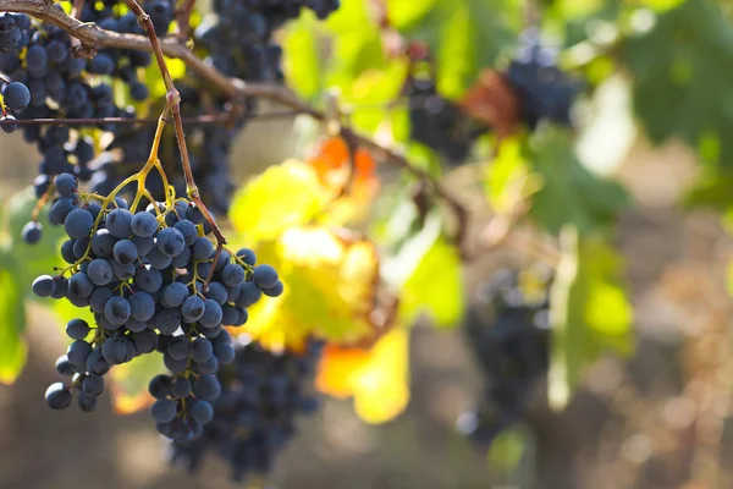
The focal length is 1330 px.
Give the true size of the blurred grape bunch at 507,349 along its longest axis. Answer in centimeters. 16.8 centimeters
Compute the real length of the green leaf at 585,311. Answer in centimeters. 14.8 centimeters
What distance separates the bunch of blue grapes at 148,301 from the camera? Answer in centimeters. 66.0 centimeters
